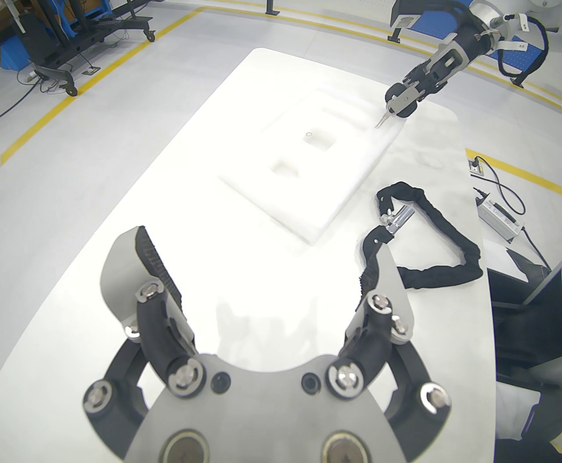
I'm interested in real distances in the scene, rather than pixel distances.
<question>distance from the spot at pixel x=201, y=11 to the spot at pixel x=144, y=56?</question>
<answer>124cm.</answer>
<question>Where along the depth axis is the spot at pixel x=201, y=11, counting from the camera?</question>
<answer>226cm.</answer>
<question>From where this photo was taken, how far away is the spot at pixel x=444, y=320?</question>
<answer>28cm.</answer>
<question>distance camera the spot at pixel x=473, y=80</question>
<answer>193cm.</answer>
<question>What's the distance to the spot at pixel x=290, y=357 from the camera position?</question>
<answer>25cm.</answer>
<question>Find the distance between the spot at pixel x=282, y=250 and the camera.</question>
<answer>31cm.</answer>
<question>Distance of the spot at pixel x=473, y=80 relative to the spot at pixel x=282, y=250?</question>
<answer>309cm.</answer>
<question>Please report the distance between the lens and the spot at pixel x=394, y=62.</question>
<answer>192cm.</answer>
